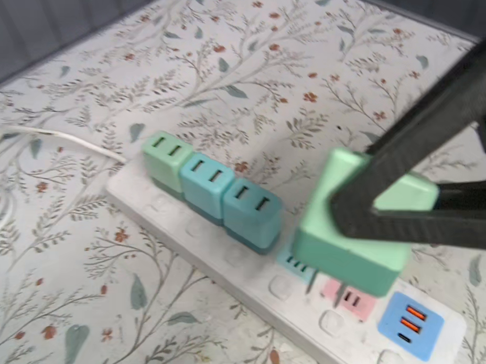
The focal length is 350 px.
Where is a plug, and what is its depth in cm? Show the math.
Location: (165, 151)
Edge pixels: (156, 184), (179, 140)
Span in the image = sqrt((179 - 156)^2 + (184 - 140)^2) = 50 px
True span ≈ 4.3 cm
Depth = focal length * true span / span in the image = 350 * 4.3 / 50 = 30.1 cm
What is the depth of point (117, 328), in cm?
29.0
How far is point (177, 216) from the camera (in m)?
0.31
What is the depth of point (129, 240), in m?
0.34
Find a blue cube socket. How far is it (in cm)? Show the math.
Location: (207, 177)
Edge pixels: (195, 209), (219, 161)
Span in the image = sqrt((219 - 195)^2 + (209 - 161)^2) = 54 px
True span ≈ 4.2 cm
Depth = focal length * true span / span in the image = 350 * 4.2 / 54 = 27.2 cm
